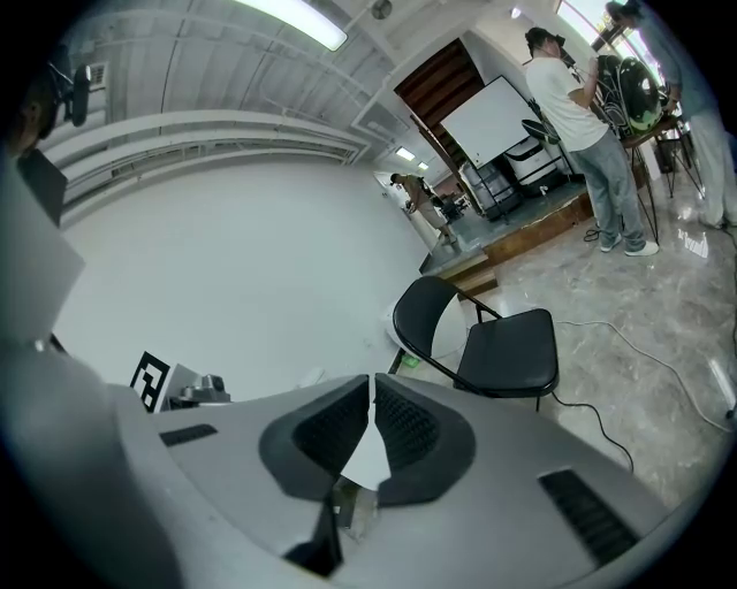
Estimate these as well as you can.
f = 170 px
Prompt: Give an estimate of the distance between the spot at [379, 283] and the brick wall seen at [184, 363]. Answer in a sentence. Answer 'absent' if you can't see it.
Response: absent

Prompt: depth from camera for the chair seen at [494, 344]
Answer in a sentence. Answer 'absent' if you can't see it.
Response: From the lens, the chair seen at [494, 344] is about 0.6 meters away.

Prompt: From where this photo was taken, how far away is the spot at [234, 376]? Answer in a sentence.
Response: Relative to the camera, the spot at [234, 376] sits at a depth of 0.7 meters.

